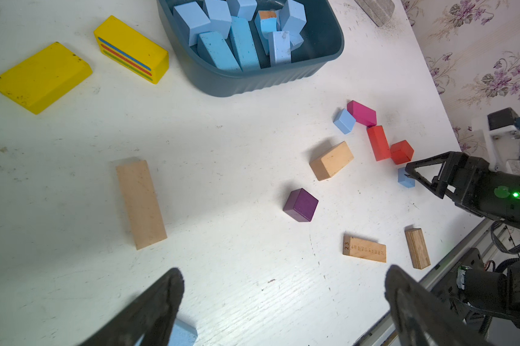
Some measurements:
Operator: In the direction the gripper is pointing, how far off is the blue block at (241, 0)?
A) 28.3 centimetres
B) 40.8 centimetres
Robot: A
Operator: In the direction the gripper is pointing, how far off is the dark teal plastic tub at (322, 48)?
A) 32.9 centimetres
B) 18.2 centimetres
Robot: A
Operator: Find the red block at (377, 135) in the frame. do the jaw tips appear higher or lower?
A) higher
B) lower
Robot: B
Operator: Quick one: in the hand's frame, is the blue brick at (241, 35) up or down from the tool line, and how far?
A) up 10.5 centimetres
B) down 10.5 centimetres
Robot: A
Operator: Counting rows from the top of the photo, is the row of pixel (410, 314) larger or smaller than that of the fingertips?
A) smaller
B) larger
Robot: B
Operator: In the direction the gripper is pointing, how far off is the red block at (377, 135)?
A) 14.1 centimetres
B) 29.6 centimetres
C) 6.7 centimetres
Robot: B
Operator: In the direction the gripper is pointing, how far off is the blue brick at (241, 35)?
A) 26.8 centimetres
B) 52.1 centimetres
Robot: A
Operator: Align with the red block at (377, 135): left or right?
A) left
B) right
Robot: B
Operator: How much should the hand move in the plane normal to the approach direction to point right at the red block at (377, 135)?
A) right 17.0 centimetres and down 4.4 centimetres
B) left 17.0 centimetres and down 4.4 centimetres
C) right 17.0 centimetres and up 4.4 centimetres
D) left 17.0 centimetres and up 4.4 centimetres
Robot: A
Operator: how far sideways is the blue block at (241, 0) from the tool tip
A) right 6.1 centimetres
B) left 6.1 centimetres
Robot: B
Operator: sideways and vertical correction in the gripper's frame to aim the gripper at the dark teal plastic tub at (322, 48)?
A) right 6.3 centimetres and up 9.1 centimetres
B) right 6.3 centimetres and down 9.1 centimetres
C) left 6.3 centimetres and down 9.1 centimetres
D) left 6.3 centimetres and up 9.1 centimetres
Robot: A
